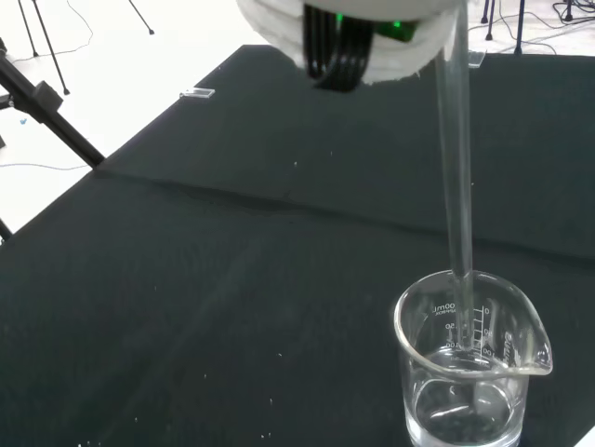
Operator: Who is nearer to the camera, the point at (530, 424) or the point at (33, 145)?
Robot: the point at (530, 424)
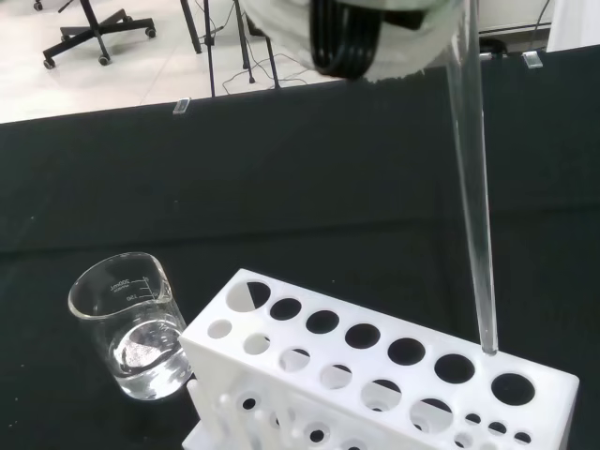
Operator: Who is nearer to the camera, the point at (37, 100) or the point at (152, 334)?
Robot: the point at (152, 334)
